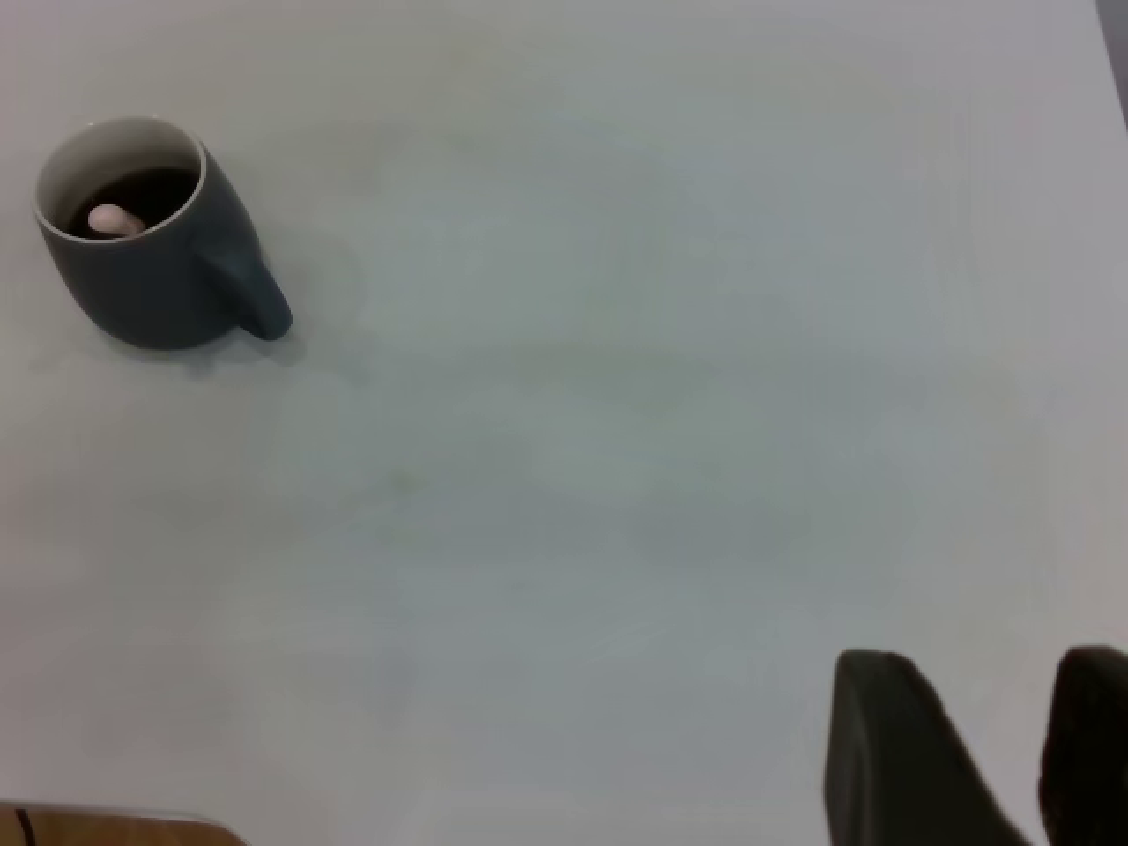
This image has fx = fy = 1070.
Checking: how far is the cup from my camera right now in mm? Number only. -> 516
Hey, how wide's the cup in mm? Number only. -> 93
